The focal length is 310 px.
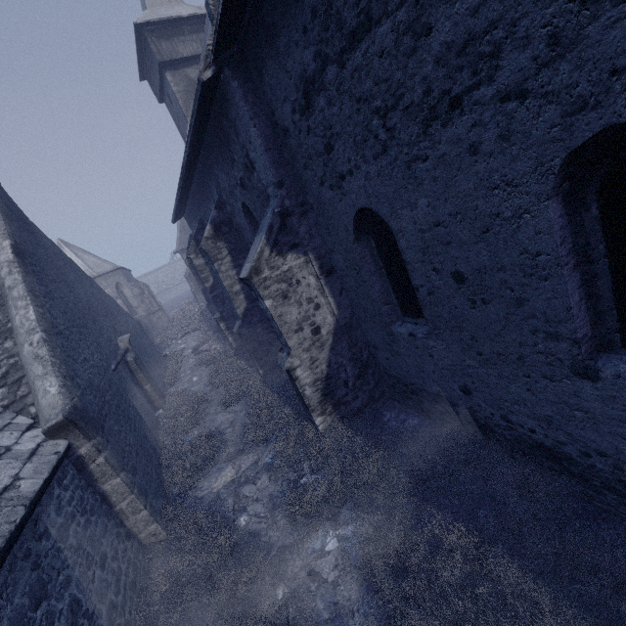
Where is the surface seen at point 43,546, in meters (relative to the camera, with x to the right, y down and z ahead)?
(-3.33, 2.88, 3.86)

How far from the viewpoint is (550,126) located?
2289 millimetres

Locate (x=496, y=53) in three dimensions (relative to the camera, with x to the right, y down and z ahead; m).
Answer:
(1.37, -1.94, 2.33)

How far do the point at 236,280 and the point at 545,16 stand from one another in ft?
28.6

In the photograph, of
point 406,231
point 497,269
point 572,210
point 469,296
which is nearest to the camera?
point 572,210

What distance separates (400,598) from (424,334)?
3259 millimetres

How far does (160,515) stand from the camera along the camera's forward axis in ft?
20.7

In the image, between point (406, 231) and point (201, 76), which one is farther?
point (201, 76)

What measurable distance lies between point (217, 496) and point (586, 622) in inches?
238

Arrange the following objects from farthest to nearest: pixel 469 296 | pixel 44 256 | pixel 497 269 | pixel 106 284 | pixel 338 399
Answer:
pixel 106 284, pixel 44 256, pixel 338 399, pixel 469 296, pixel 497 269

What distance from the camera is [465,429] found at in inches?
200

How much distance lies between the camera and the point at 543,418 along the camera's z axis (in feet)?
12.2

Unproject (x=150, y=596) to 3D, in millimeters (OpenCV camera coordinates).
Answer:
(-2524, 4389, 4852)

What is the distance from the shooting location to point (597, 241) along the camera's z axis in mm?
2580

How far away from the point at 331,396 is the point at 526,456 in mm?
3427

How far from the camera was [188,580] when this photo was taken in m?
4.91

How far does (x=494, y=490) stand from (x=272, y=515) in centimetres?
369

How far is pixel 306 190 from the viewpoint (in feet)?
18.4

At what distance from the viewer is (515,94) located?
2361 millimetres

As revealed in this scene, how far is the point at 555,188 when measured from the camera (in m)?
2.51

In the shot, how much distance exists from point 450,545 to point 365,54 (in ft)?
18.4

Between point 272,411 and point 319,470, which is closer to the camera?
point 319,470

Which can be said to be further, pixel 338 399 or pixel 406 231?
pixel 338 399
